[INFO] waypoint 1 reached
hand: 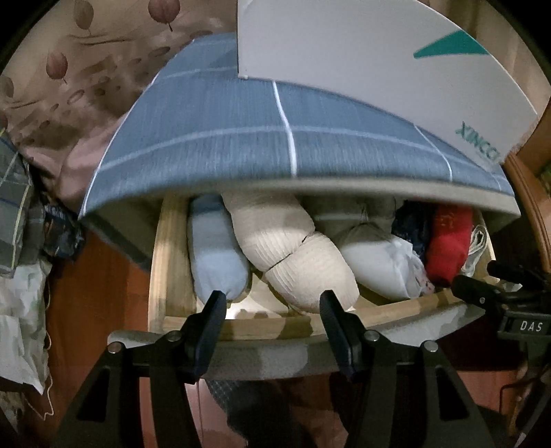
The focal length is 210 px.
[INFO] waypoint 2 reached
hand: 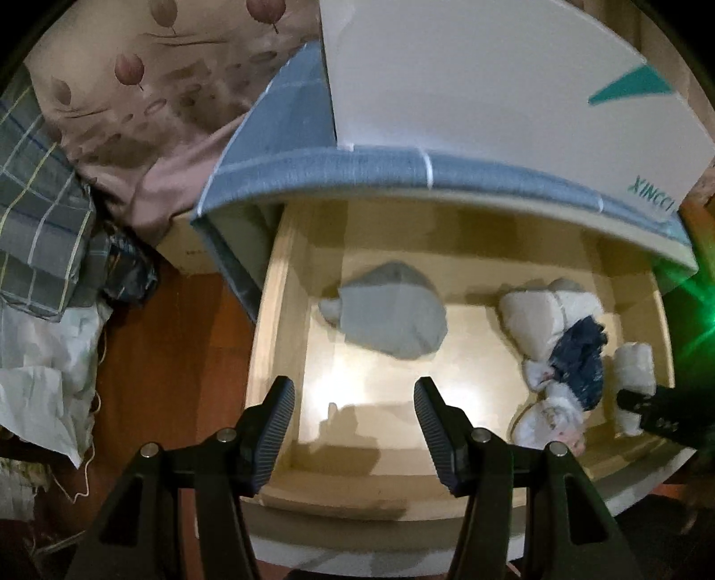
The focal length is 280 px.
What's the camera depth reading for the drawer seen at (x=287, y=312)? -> 18.6 cm
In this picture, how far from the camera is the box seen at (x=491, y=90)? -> 8.7 cm
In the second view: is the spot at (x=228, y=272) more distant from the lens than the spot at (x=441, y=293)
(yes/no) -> no
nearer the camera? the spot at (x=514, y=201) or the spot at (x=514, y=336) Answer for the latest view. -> the spot at (x=514, y=201)
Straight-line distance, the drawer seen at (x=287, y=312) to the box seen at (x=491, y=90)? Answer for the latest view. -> 18.4 cm
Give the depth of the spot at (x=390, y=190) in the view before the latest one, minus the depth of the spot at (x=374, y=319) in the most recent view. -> -9.9 cm
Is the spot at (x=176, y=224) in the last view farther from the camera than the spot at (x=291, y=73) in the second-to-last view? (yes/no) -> yes
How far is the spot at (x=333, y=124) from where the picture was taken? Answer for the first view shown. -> 12.3 cm
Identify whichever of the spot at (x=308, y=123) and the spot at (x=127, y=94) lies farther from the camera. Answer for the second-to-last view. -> the spot at (x=127, y=94)
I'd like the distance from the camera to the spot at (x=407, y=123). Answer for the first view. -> 13.6 cm
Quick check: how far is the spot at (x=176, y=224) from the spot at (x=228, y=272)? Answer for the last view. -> 35.2 cm
